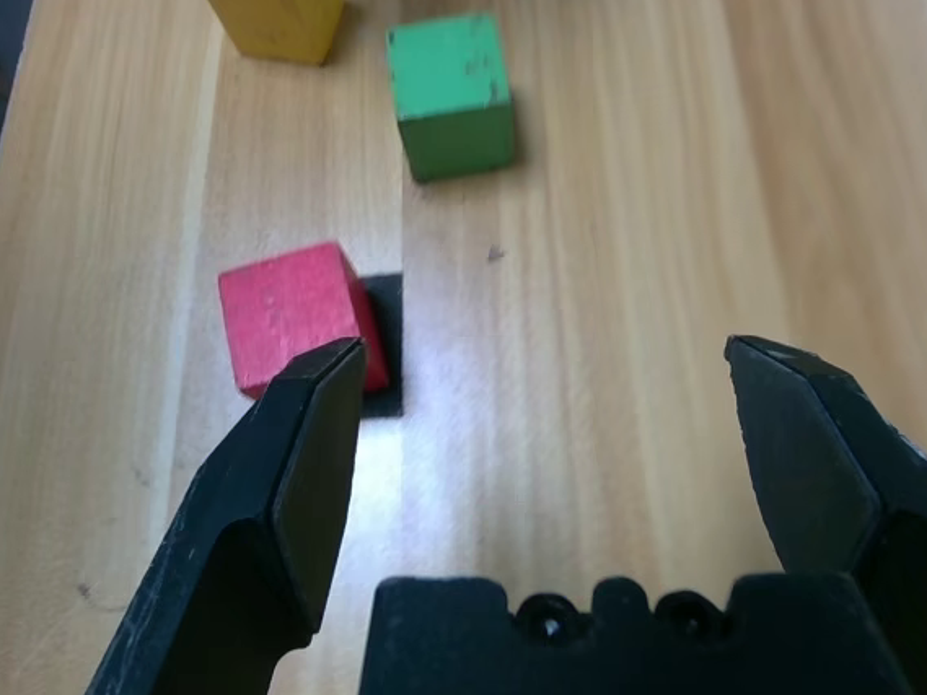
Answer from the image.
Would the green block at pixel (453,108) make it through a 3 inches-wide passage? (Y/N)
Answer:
Y
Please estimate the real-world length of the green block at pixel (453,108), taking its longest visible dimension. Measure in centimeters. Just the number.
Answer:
5.5
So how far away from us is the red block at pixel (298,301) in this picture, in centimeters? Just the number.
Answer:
19.5
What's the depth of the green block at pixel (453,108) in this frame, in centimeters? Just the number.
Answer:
21.8
